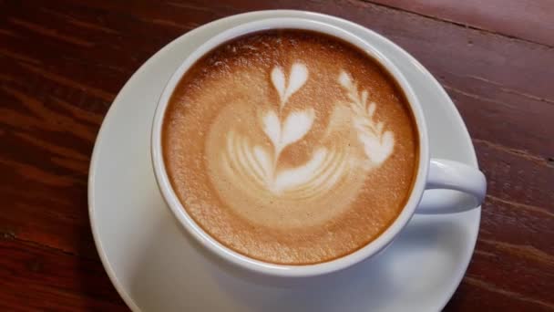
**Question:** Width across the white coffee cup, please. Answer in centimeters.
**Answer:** 9.0

